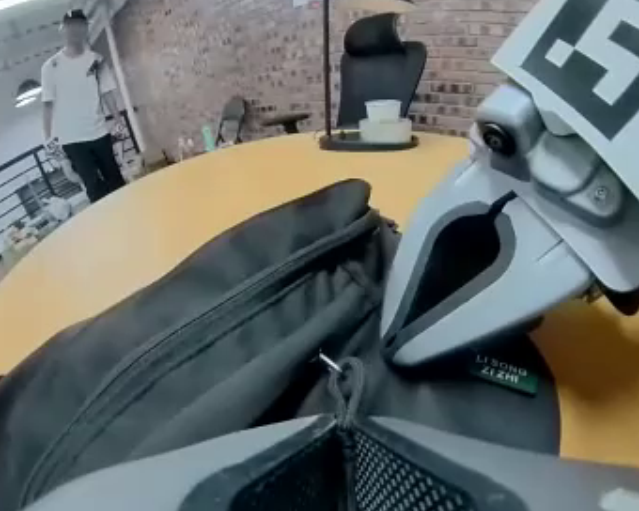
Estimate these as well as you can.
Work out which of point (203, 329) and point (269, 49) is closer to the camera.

point (203, 329)

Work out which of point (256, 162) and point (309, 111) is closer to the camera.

point (256, 162)

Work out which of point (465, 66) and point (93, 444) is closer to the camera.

point (93, 444)

